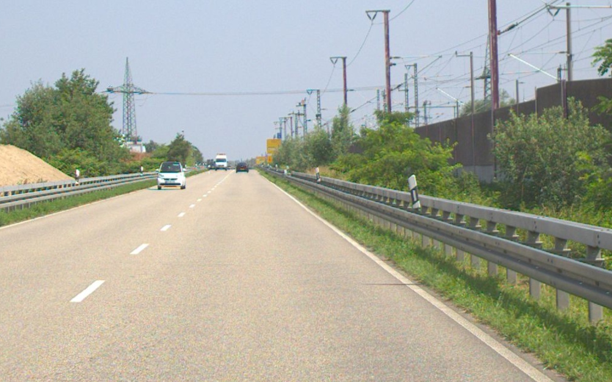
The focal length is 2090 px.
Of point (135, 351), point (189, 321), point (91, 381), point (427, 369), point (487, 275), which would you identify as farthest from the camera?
point (487, 275)

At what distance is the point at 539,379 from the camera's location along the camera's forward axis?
14637 mm

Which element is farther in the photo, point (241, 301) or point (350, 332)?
point (241, 301)

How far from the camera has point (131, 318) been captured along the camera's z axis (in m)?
19.9

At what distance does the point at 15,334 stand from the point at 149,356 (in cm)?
225

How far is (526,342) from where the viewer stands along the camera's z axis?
57.6ft

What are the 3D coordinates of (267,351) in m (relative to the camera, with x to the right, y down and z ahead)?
(-0.31, 1.28, 16.67)

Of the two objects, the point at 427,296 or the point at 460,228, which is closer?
the point at 427,296

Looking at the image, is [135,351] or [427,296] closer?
[135,351]

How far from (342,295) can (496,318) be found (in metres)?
4.19

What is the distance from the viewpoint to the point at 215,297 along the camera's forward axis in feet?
75.4

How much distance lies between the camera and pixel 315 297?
2313cm

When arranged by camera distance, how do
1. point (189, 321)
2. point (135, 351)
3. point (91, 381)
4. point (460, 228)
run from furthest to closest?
point (460, 228), point (189, 321), point (135, 351), point (91, 381)

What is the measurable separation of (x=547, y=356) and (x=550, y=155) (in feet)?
78.8

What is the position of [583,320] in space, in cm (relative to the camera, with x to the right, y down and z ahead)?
(252, 117, 1912)

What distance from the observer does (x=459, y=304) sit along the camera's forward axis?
22.0 meters

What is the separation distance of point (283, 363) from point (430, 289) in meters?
9.16

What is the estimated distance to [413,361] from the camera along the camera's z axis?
16.0 metres

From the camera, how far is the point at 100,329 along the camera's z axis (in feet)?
61.5

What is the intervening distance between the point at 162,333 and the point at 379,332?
6.28 ft

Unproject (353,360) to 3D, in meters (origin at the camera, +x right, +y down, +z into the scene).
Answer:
(0.37, 1.29, 16.00)

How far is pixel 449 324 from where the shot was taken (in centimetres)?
1956

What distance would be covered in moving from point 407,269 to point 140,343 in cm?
1185
